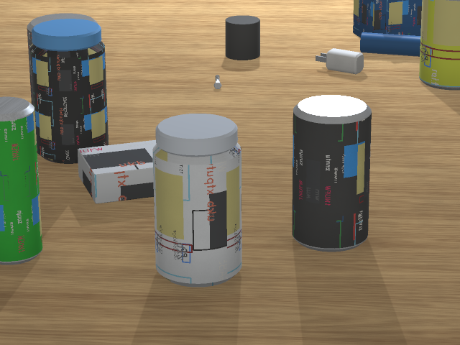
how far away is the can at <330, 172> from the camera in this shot 1.23 metres
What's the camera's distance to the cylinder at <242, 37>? 1.78 metres
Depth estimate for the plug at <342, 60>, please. 1.73 metres
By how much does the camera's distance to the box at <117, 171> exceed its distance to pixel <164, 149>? 0.20 metres
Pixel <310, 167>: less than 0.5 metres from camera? nope
